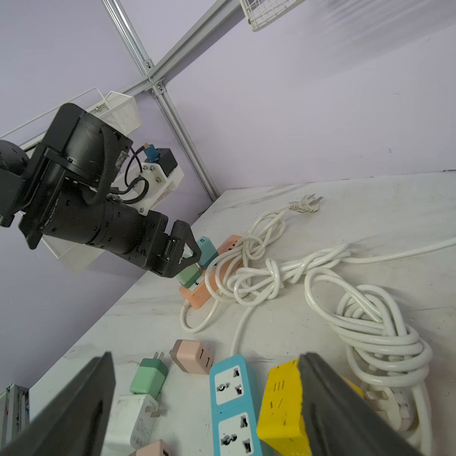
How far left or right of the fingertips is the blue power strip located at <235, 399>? Should be 3.4 centimeters right.
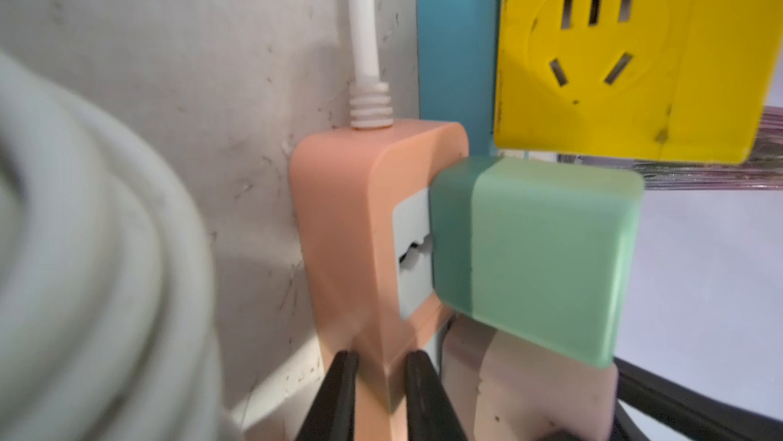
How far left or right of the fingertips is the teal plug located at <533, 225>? Should be 3.4 centimeters right.
